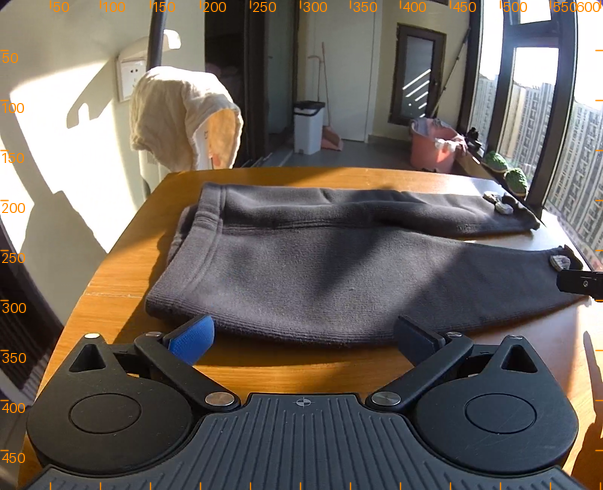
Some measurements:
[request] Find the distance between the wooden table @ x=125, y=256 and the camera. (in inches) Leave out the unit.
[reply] 9.5
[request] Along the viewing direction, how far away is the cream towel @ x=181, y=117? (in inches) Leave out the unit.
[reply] 15.0
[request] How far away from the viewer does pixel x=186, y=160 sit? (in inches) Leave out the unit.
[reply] 16.9
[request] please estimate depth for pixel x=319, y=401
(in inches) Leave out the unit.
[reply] 2.4
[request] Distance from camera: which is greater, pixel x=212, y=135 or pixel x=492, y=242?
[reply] pixel x=212, y=135
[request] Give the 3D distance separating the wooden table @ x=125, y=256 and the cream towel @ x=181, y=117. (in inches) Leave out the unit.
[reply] 10.1
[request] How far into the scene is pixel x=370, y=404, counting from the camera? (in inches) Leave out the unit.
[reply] 2.4
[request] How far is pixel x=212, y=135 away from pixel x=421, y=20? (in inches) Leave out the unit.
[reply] 95.3
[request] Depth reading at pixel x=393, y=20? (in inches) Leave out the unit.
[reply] 67.7
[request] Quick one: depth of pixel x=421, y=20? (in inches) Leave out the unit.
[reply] 64.7
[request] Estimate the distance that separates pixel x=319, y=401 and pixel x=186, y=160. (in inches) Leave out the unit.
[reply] 18.0
